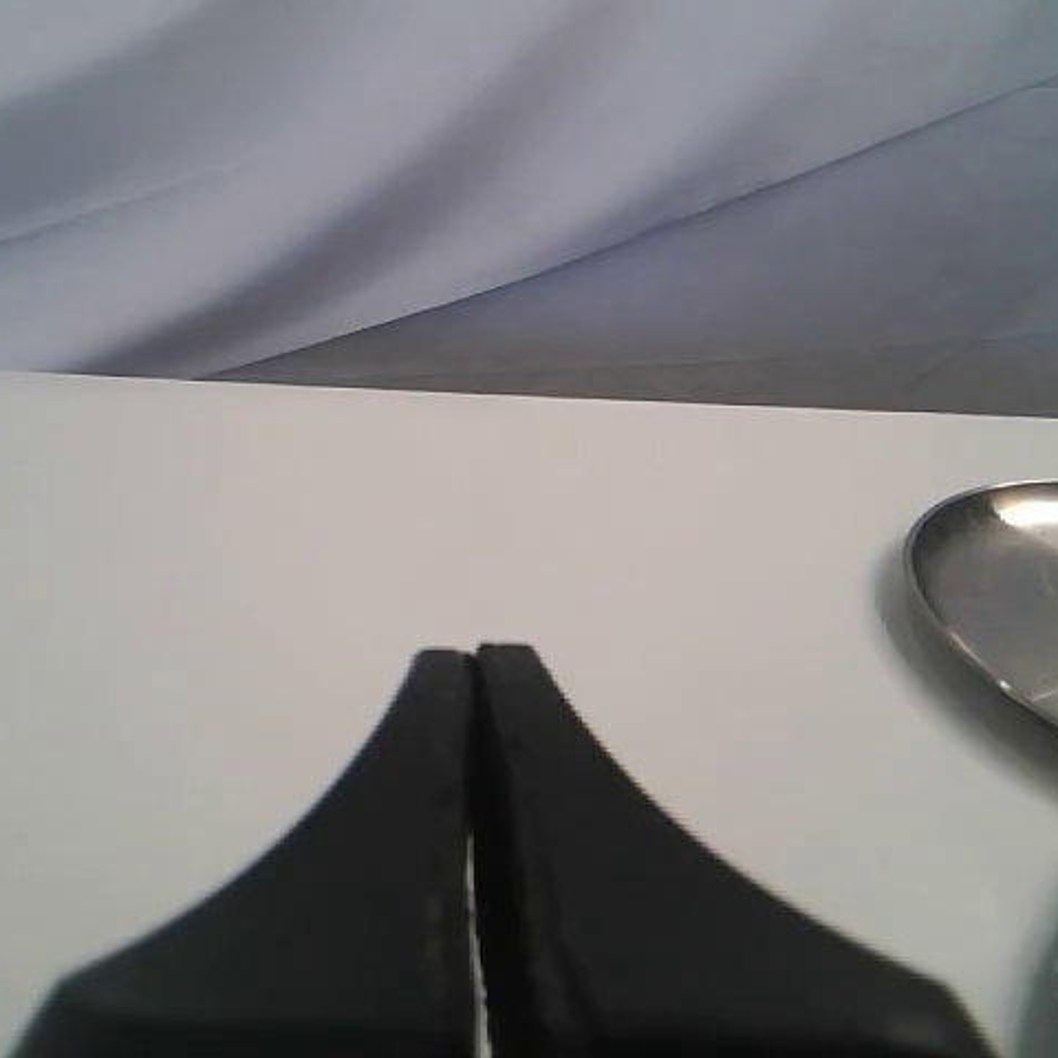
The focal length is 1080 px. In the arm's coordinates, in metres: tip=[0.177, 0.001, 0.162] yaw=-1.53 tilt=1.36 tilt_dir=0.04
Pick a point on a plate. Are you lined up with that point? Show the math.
Plate: pixel (1056, 607)
Going straight down, the gripper lands: below the picture
Gap right in the picture ≈ 0.263 m
Gap up in the picture ≈ 0.292 m
Picture right, in the arm's axes = (cos(yaw), sin(yaw)) = (cos(-1.53), sin(-1.53)) = (0.041, -0.999)
Picture up, in the arm's axes = (-sin(yaw), cos(yaw)) = (0.999, 0.041)
Move = gap right · picture right + gap up · picture up = 0.263 · (0.041, -0.999) + 0.292 · (0.999, 0.041) = (0.302, -0.251) m
Goal = tip + move = (0.177, 0.001) + (0.302, -0.251) = (0.479, -0.250) m
Length of the move = √(0.302² + (-0.251)²) = 0.393 m
Lined up (within 0.02 m)? 0.393 ≥ 0.02, so no
